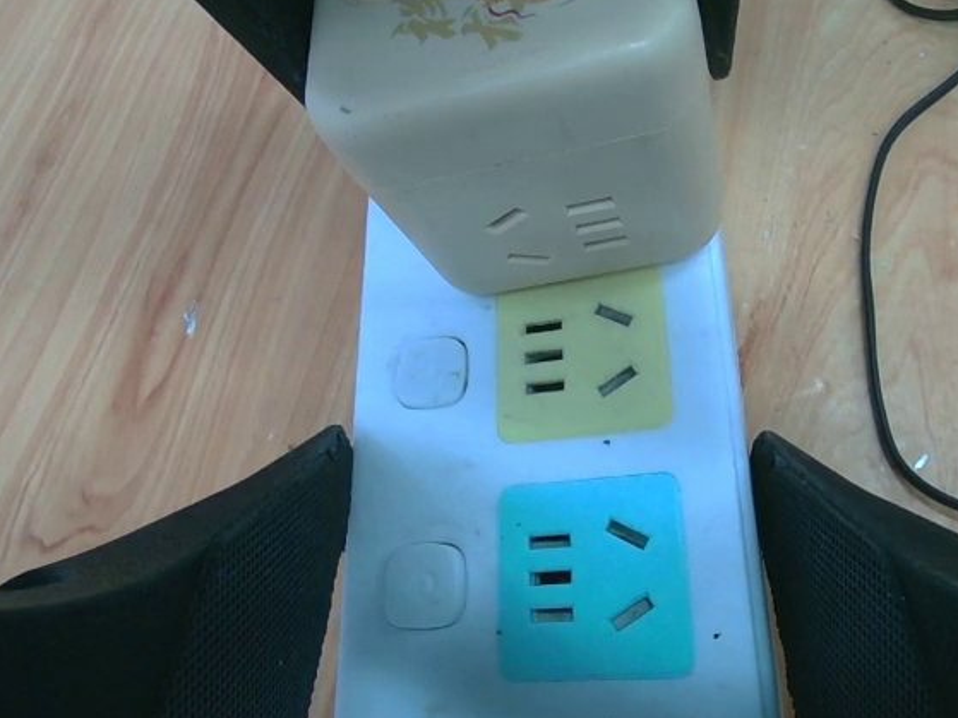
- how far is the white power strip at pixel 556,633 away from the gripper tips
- About 1.5 in.
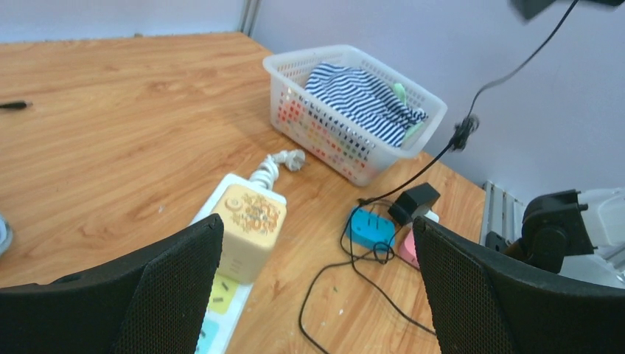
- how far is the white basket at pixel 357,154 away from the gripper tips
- About 12.6 in.
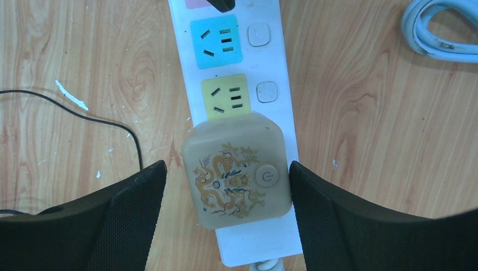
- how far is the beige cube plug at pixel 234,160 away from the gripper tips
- About 0.8 in.
